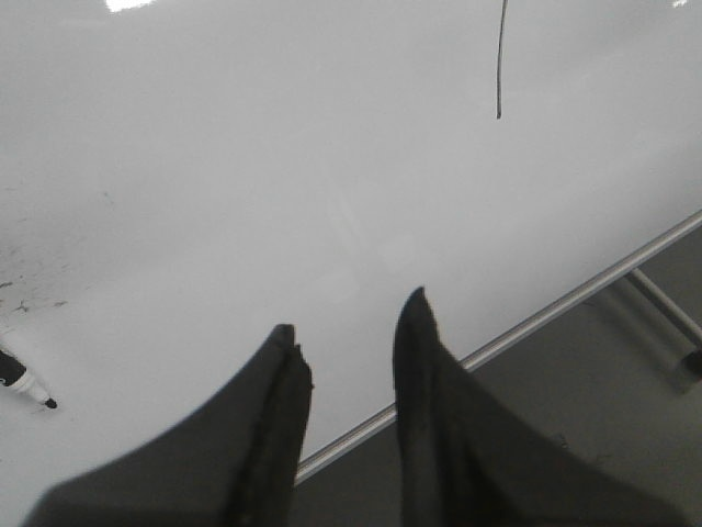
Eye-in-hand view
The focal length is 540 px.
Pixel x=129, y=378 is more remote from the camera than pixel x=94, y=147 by eight centimetres.
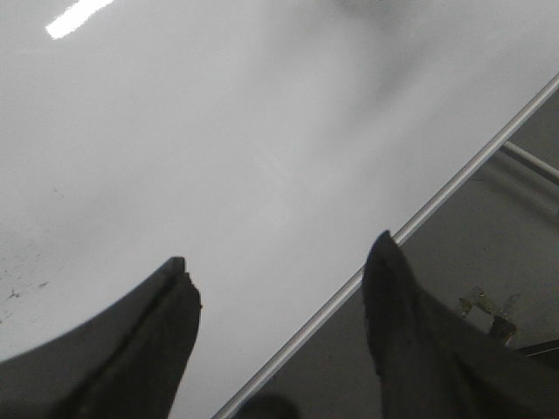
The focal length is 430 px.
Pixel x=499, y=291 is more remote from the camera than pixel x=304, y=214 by sixty-seven centimetres.
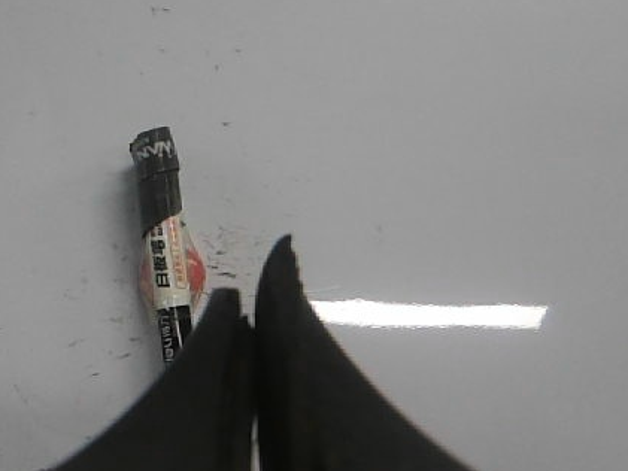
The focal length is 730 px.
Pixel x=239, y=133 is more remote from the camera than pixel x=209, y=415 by twenty-seven centimetres.
